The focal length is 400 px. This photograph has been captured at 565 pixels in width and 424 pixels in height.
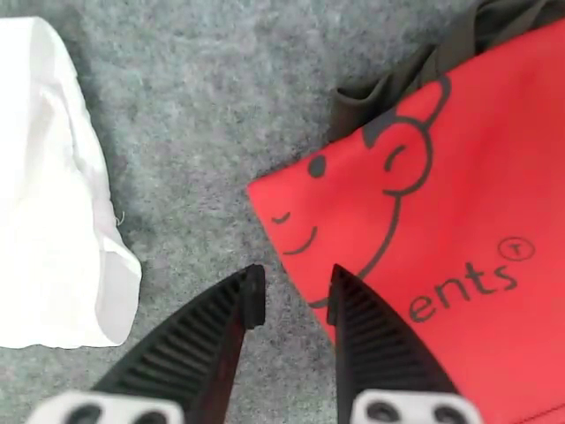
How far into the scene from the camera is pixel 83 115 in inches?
6.15

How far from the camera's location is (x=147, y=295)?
0.620 ft

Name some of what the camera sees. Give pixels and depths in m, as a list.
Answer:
- red printed shirt (441, 203): 0.145 m
- dark olive garment (415, 62): 0.150 m

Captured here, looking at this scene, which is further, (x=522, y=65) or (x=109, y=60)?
(x=109, y=60)

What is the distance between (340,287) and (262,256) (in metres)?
0.069

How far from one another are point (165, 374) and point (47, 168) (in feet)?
0.356

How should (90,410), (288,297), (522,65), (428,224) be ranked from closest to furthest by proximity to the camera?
(90,410) → (522,65) → (428,224) → (288,297)

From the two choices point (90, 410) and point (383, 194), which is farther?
point (383, 194)

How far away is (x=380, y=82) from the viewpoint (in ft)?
0.500

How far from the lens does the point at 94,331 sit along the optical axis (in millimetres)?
163

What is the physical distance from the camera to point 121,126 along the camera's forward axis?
164 millimetres

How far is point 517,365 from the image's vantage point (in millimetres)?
163

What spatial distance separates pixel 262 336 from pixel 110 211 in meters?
0.092

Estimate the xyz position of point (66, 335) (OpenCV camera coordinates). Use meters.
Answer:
(-0.093, 0.051, 0.167)

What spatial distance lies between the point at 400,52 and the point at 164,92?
95 mm

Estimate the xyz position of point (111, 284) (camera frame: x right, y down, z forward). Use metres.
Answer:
(-0.075, 0.031, 0.169)

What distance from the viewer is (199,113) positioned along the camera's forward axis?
0.535 feet

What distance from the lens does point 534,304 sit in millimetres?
154
